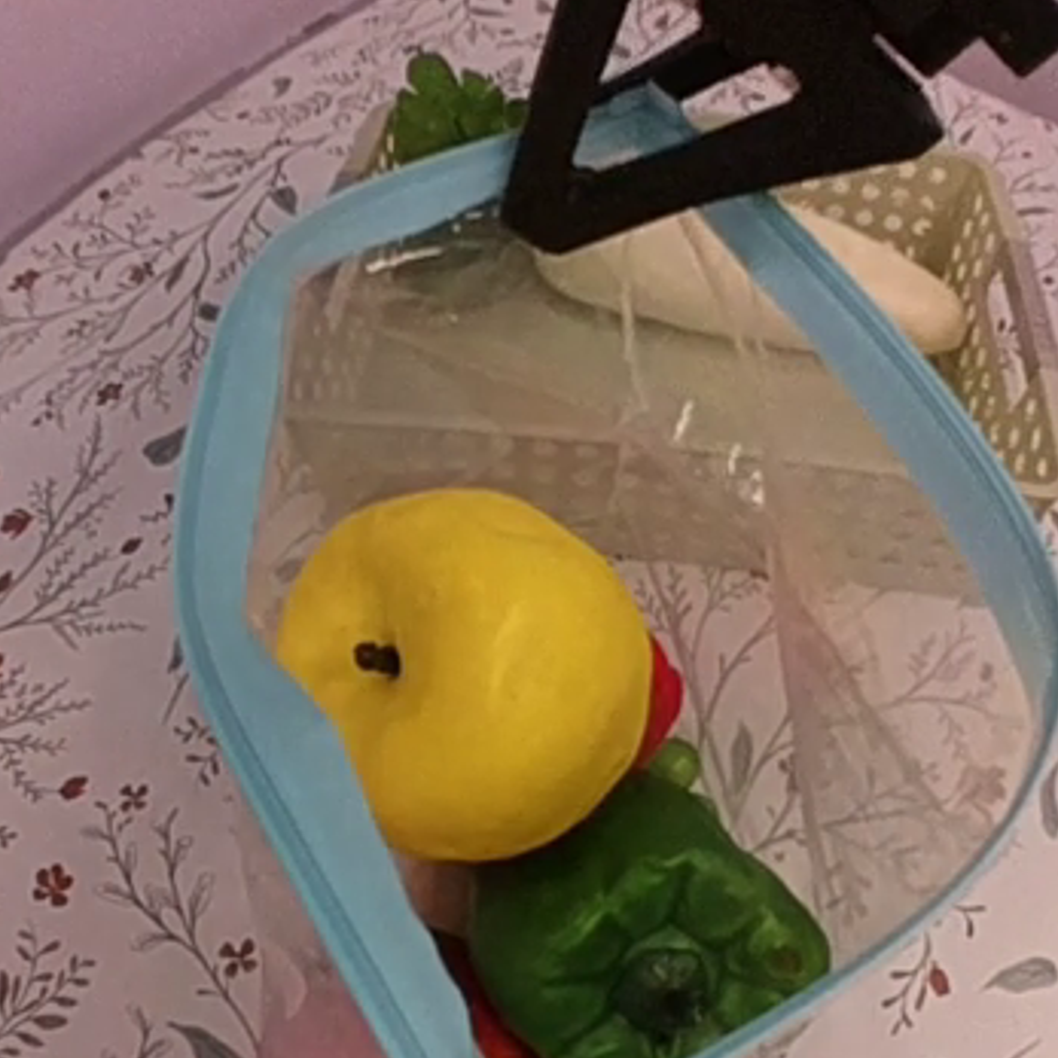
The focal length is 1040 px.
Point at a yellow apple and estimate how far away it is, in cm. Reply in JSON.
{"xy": [471, 647], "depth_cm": 18.2}
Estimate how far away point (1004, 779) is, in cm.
35.4
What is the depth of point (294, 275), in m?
0.15
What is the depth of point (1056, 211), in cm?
51.1
